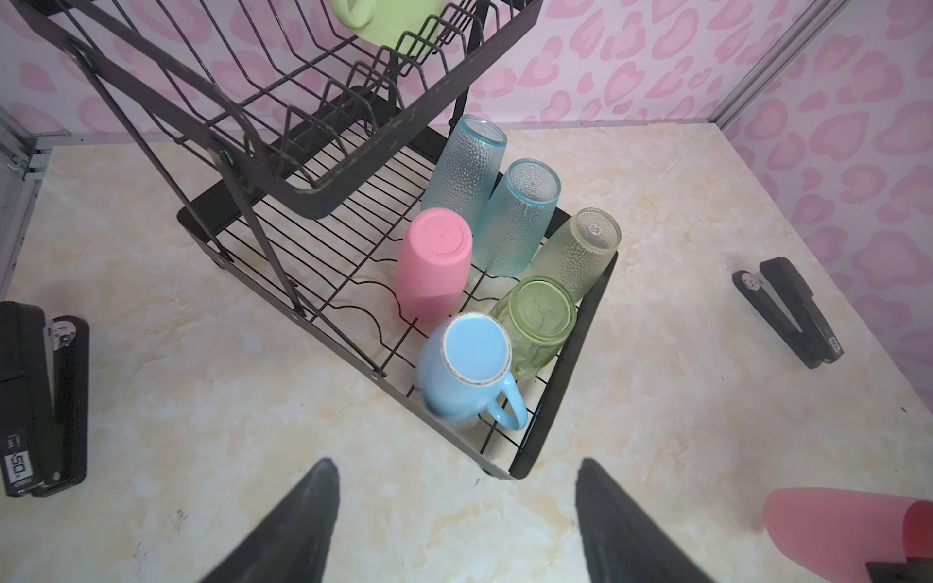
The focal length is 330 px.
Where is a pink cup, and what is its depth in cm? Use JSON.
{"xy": [435, 253], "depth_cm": 28.4}
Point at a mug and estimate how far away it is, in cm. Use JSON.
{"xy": [464, 361], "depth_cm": 24.8}
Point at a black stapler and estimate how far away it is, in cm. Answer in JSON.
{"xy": [775, 290], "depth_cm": 46.6}
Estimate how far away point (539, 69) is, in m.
0.530
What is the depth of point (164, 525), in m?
0.278
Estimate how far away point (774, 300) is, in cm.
48.1
